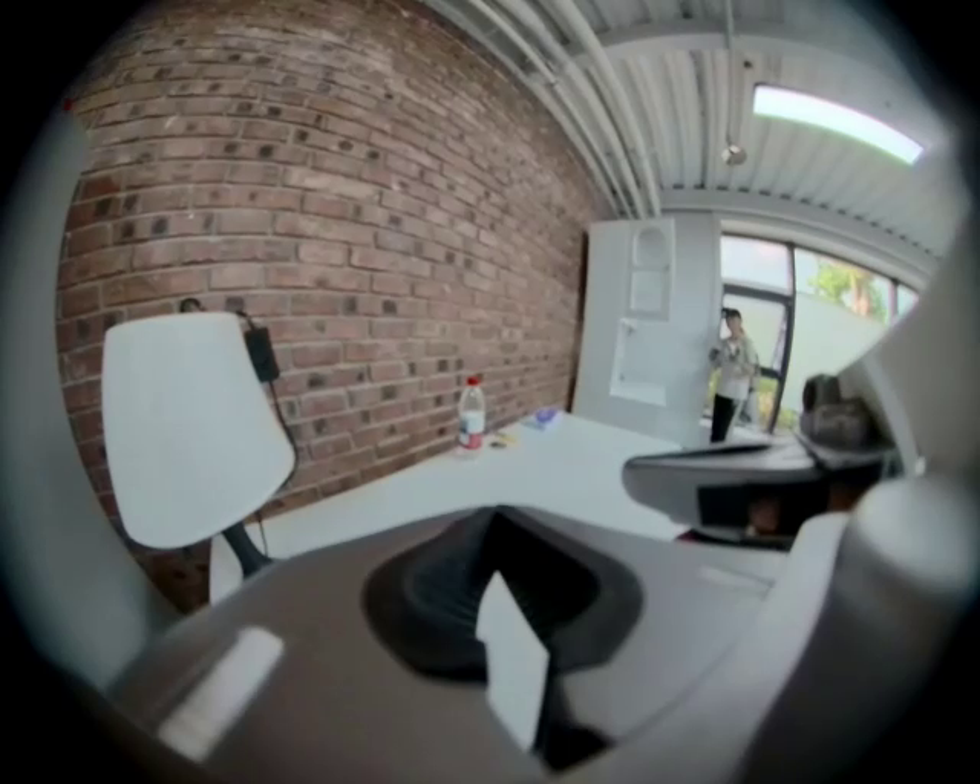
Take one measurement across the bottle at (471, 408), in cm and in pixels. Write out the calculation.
Real span ≈ 19.5 cm
Endpoints: (471, 377), (471, 452)
Apparent span = 452 - 377 = 75 px
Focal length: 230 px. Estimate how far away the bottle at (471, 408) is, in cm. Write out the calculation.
Depth = focal length · real span / apparent span = 230 · 19.5 / 75 = 59.8 cm
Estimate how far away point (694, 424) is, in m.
1.879
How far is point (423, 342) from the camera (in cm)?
66.1
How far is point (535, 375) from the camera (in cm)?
121.0
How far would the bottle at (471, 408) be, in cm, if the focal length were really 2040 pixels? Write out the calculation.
Depth = focal length · real span / apparent span = 2040 · 19.5 / 75 = 530.4 cm
